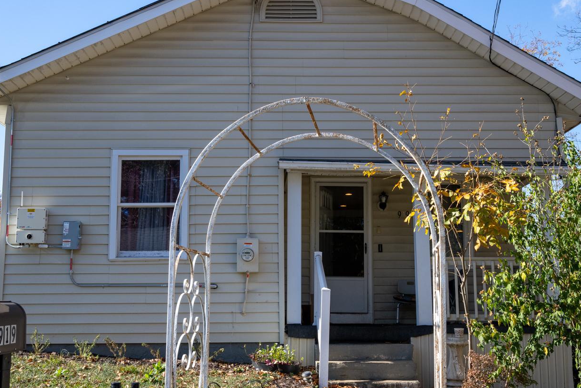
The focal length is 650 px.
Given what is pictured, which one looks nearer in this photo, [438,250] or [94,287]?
[438,250]

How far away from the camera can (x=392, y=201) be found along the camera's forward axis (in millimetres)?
10275

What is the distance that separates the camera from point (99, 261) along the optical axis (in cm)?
892

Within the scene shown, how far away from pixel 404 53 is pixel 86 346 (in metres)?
6.00

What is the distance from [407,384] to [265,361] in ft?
5.74

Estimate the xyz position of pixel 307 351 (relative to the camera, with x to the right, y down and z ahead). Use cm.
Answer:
(23, 206, 855)

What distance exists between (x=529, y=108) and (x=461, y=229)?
2207mm

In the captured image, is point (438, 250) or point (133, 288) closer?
point (438, 250)

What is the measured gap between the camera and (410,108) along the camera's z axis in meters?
9.14

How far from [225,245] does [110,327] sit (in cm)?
188

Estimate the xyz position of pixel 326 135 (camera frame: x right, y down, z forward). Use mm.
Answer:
(280, -456, 5013)

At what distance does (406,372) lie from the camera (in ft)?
25.8

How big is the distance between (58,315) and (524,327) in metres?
6.19

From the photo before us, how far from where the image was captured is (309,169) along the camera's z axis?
29.3 ft

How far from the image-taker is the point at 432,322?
27.8 ft

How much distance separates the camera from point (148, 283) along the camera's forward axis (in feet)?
29.0

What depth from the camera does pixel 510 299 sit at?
6734 millimetres

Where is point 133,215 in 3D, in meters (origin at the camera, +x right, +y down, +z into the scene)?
(-2.18, 0.30, 9.09)

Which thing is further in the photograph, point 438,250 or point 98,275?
point 98,275

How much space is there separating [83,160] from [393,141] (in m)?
4.33

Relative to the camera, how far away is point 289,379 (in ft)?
25.4
